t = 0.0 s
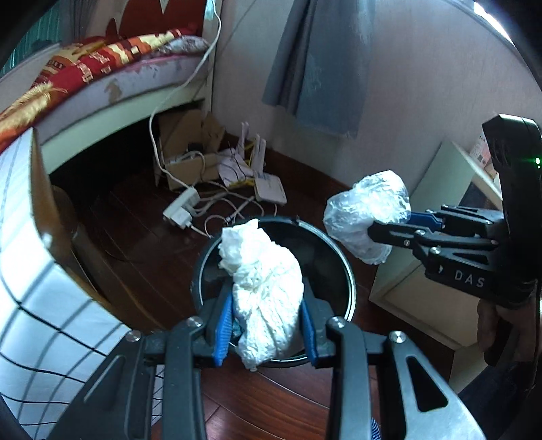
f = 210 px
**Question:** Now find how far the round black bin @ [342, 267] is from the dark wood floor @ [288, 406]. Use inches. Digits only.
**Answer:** 13.8

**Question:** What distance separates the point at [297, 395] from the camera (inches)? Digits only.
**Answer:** 14.5

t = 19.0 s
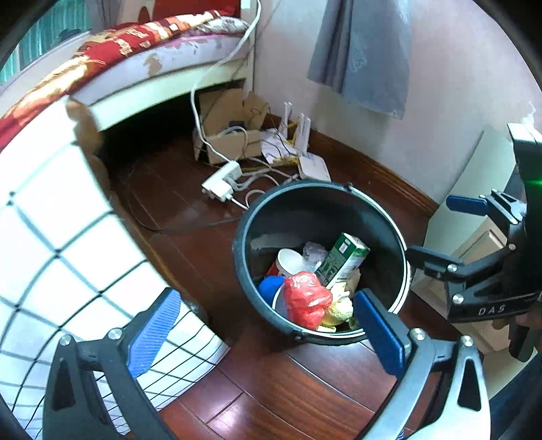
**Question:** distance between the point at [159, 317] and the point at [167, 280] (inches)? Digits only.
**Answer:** 12.6

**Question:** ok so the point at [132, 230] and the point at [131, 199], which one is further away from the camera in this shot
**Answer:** point at [131, 199]

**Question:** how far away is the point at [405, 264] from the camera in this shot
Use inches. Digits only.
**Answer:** 9.3

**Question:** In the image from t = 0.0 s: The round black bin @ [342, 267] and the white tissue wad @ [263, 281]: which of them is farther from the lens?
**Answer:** round black bin

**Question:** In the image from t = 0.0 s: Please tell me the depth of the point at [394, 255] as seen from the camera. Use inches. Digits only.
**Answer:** 20.9

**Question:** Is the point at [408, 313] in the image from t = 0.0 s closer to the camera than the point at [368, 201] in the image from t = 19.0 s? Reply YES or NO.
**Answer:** NO

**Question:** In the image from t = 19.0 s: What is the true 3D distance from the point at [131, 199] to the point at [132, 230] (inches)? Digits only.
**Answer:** 10.5

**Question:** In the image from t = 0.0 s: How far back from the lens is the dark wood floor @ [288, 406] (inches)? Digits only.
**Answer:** 13.6

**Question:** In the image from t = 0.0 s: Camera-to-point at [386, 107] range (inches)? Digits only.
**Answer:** 19.5

